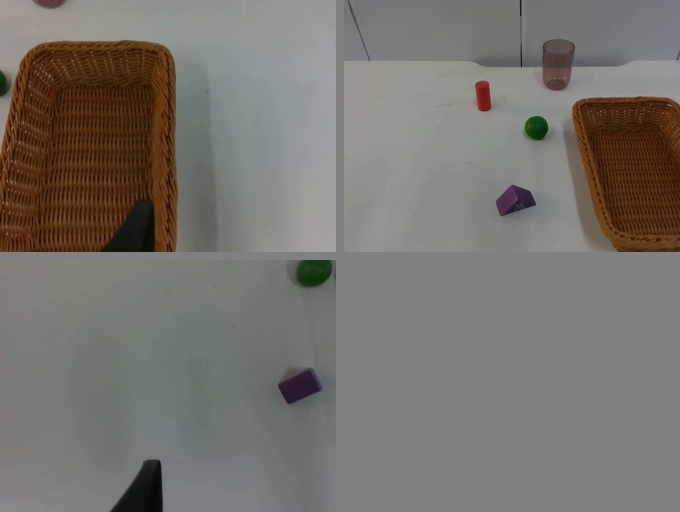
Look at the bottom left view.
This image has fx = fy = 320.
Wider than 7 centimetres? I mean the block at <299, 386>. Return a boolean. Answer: False
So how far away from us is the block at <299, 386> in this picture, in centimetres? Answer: Approximately 40.8 centimetres
